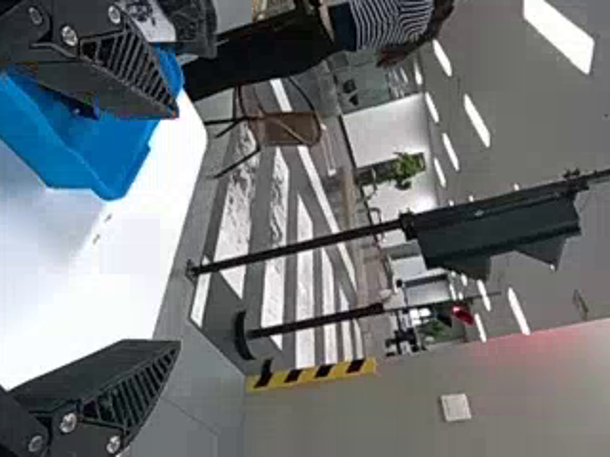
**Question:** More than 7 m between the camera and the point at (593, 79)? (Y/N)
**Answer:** N

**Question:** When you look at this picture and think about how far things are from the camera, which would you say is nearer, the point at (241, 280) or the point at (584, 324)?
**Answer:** point at (584, 324)

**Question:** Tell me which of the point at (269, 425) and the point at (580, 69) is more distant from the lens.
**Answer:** point at (580, 69)

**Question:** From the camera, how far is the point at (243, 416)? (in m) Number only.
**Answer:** 2.34

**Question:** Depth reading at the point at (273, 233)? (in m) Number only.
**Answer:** 3.65

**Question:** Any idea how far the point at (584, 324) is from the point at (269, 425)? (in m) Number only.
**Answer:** 1.74

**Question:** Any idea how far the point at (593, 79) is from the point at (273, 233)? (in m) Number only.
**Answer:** 2.78

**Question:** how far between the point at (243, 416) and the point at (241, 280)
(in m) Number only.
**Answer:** 0.84

